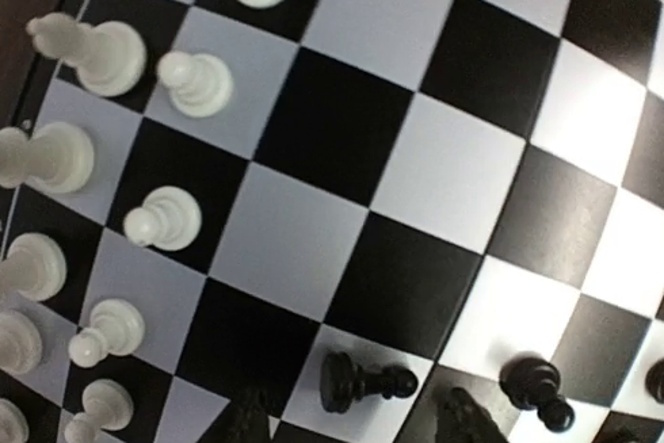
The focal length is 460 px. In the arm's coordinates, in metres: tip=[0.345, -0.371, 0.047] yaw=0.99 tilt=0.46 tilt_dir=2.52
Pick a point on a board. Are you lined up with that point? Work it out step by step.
Board: at (464, 160)
Going straight down, the gripper lands at: (353, 399)
Error right in the image ≈ 0.027 m
Error up in the image ≈ 0.057 m
Image right, in the arm's axes = (cos(yaw), sin(yaw)) = (cos(0.99), sin(0.99)) = (0.549, 0.836)
Image up, in the arm's axes = (-sin(yaw), cos(yaw)) = (-0.836, 0.549)
Move = error right × image right + error up × image up = 0.027 × (0.549, 0.836) + 0.057 × (-0.836, 0.549) = (-0.033, 0.054) m
New position = tip + move = (0.345, -0.371) + (-0.033, 0.054) = (0.312, -0.317) m
Distance to move = √((-0.033)² + 0.054²) = 0.063 m
Lined up (within 0.02 m)? 0.063 ≥ 0.02, so no
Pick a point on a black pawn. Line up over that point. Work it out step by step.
Black pawn: at (346, 382)
Going straight down, the gripper lands at: (353, 399)
Error right in the image ≈ -0.002 m
Error up in the image ≈ 0.005 m
Image right, in the arm's axes = (cos(yaw), sin(yaw)) = (cos(0.99), sin(0.99)) = (0.549, 0.836)
Image up, in the arm's axes = (-sin(yaw), cos(yaw)) = (-0.836, 0.549)
Move = error right × image right + error up × image up = -0.002 × (0.549, 0.836) + 0.005 × (-0.836, 0.549) = (-0.005, 0.001) m
New position = tip + move = (0.345, -0.371) + (-0.005, 0.001) = (0.340, -0.370) m
Distance to move = √((-0.005)² + 0.001²) = 0.005 m
Lined up before moving (within 0.02 m)? 0.005 < 0.02, so yes
